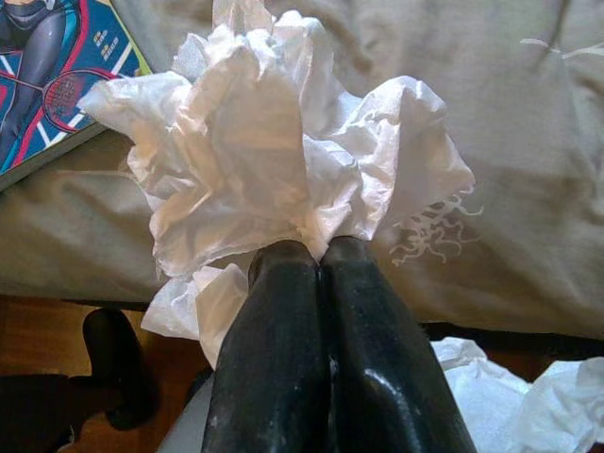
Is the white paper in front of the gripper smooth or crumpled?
It is crumpled.
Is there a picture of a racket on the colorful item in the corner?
Yes, there is.
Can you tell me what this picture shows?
Two shiny black gripper fingers are reaching toward crumpled white paper on a beige fabric surface, with a colorful illustrated item in the corner and a wooden floor below.
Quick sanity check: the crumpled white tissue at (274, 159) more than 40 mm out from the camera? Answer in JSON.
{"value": true}
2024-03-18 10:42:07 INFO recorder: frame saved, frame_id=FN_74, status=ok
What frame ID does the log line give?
The log line gives the frame ID FN_74.
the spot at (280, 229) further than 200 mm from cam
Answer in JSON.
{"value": false}
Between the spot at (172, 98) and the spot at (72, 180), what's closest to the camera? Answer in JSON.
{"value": "spot at (172, 98)"}
